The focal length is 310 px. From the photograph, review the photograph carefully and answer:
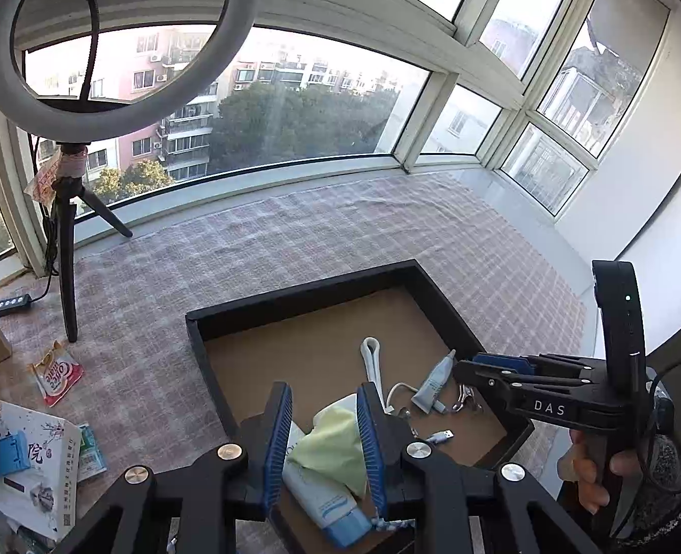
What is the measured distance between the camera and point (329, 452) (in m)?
0.243

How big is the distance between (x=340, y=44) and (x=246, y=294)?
47.9 centimetres

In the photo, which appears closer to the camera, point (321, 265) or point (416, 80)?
point (321, 265)

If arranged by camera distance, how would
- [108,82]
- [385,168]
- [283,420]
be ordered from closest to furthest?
1. [283,420]
2. [108,82]
3. [385,168]

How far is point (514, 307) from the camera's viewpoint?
59.9 cm

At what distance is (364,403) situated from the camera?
0.342 feet

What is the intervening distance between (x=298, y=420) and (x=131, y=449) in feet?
0.598

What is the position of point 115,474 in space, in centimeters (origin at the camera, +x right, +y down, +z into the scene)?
(-21.6, 18.4, 19.7)

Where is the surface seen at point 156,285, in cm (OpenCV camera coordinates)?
(-23.9, 0.6, 36.0)

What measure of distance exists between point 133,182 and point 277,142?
279 millimetres

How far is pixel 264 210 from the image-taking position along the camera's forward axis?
530 mm

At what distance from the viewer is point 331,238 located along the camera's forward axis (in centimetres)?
53.5

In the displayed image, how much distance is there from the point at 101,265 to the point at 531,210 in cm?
145.4

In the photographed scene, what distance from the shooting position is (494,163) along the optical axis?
1296mm

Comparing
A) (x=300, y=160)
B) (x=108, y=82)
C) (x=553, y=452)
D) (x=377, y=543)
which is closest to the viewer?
(x=377, y=543)

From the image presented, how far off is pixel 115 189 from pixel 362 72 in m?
0.517

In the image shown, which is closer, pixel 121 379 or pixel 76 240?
pixel 121 379

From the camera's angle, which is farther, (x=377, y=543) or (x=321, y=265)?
(x=321, y=265)

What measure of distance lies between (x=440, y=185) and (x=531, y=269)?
1.191 feet

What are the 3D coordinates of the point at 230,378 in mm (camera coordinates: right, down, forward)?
(-119, 109, 313)

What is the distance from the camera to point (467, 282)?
0.588 meters

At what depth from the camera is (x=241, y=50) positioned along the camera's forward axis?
0.369 metres

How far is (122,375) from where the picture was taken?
26.8cm
